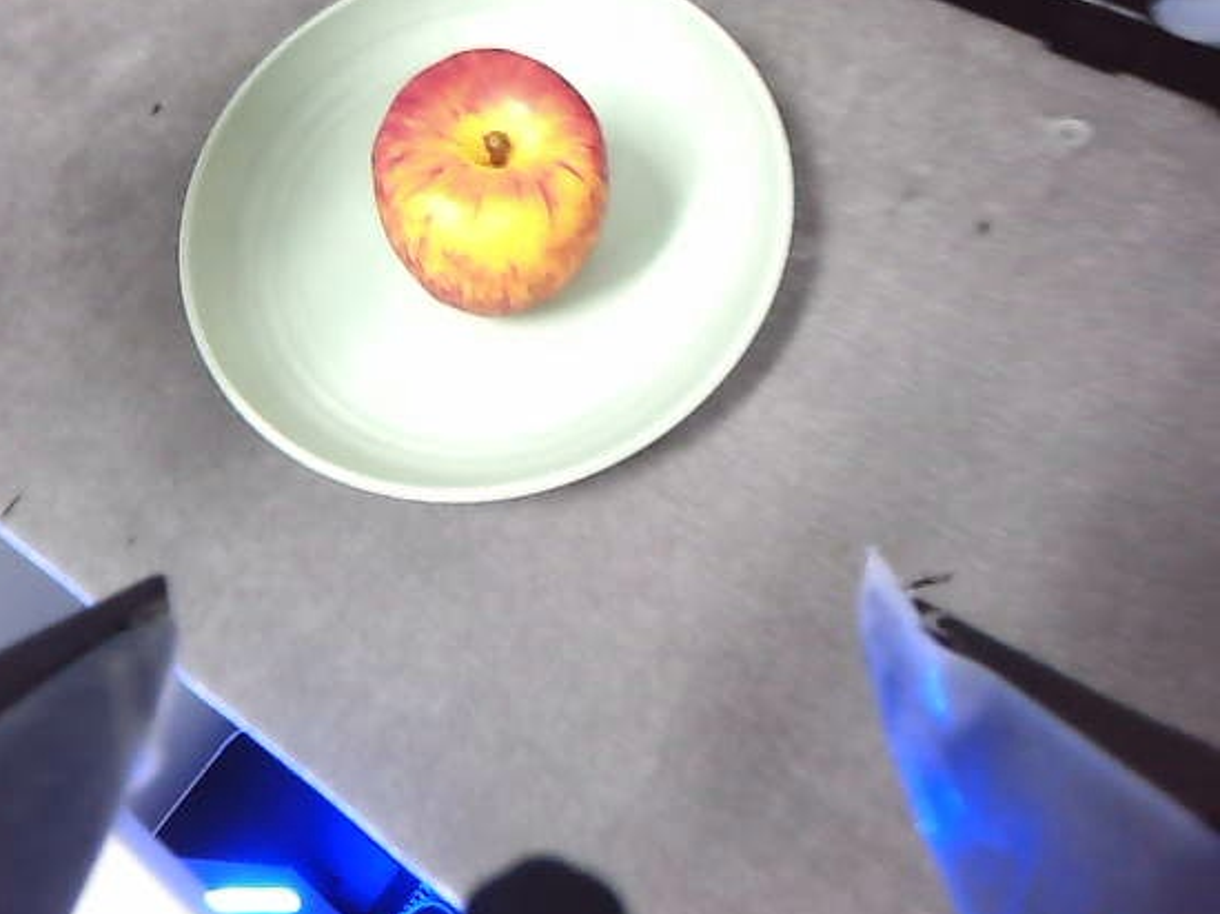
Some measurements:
What does the apple seen at (489, 149) measure across? Answer in a sentence.

To grasp the apple seen at (489, 149), the gripper must open about 6.6cm.

Report the depth value at the pale green plate seen at (413, 398). Answer in a sentence.

The pale green plate seen at (413, 398) appears at a camera distance of 32.1cm.

Using depth, how far is the apple seen at (489, 149) from the pale green plate seen at (413, 398)? Answer in a sentence.

Going straight from the apple seen at (489, 149) to the pale green plate seen at (413, 398) covers 8.5cm.

how far away is the apple seen at (489, 149) from the camera in this shot
Answer in a sentence.

In this image, the depth of the apple seen at (489, 149) is roughly 27.9cm.

